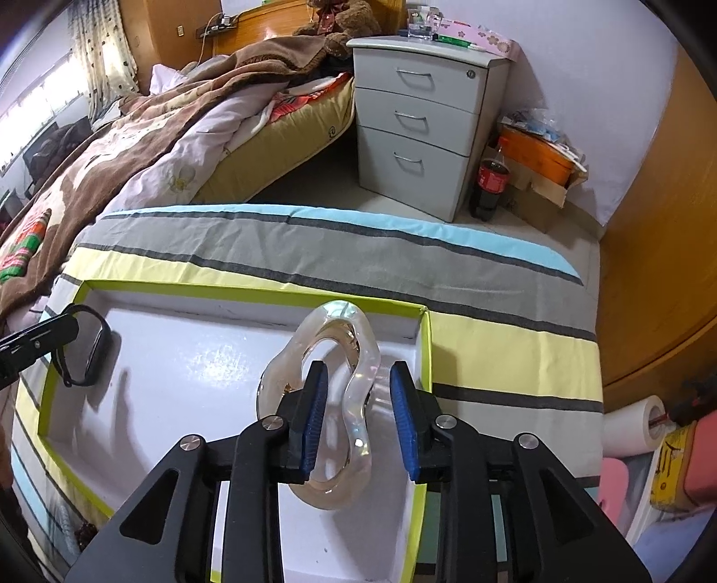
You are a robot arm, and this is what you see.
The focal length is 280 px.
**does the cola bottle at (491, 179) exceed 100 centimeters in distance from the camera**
no

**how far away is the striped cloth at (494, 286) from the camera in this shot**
Roughly 17.2 centimeters from the viewpoint.

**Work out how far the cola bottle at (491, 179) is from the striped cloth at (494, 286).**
Close to 76.0 centimeters.

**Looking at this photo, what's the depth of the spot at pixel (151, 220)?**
Roughly 22.8 centimeters from the viewpoint.

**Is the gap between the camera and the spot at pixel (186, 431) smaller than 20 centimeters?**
yes

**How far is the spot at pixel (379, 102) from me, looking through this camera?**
Its depth is about 66.0 centimeters.

